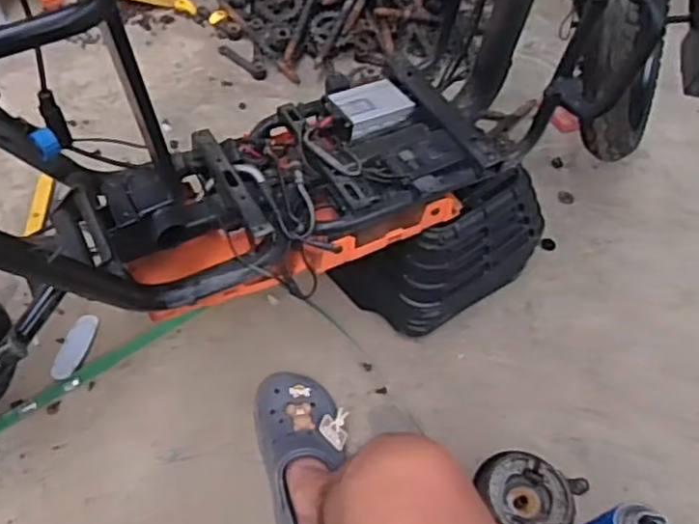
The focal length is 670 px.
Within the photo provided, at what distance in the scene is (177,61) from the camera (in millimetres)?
1342

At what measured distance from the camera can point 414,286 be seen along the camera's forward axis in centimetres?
93.0

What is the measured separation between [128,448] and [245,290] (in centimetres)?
30.0

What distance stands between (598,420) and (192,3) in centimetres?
111.8

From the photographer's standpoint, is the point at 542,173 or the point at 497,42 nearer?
the point at 497,42

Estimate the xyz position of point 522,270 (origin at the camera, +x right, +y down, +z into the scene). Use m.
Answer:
(0.281, 0.015, 1.139)

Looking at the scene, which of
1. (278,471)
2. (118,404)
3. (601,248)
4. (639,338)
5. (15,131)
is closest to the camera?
(15,131)

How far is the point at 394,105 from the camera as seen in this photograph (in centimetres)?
90.3

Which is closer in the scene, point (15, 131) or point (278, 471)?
point (15, 131)

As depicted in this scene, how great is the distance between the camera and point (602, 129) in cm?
97.3

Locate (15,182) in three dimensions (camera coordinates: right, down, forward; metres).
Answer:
(-0.582, -0.139, 1.109)

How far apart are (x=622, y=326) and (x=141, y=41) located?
1057mm

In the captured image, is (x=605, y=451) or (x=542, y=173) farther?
(x=542, y=173)

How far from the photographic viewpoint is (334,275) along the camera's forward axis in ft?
3.287

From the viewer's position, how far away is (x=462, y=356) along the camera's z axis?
103.7 cm

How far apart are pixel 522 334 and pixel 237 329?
44.6cm

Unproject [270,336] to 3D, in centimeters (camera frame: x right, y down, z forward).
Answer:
(-12.1, 11.3, 100.3)

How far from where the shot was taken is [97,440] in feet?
2.884

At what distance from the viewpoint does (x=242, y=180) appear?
784 mm

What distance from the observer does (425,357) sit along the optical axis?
40.14 inches

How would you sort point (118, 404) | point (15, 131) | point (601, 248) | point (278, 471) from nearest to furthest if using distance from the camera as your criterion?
point (15, 131) → point (278, 471) → point (118, 404) → point (601, 248)

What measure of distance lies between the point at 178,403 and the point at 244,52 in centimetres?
76.2

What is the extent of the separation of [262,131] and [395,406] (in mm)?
430
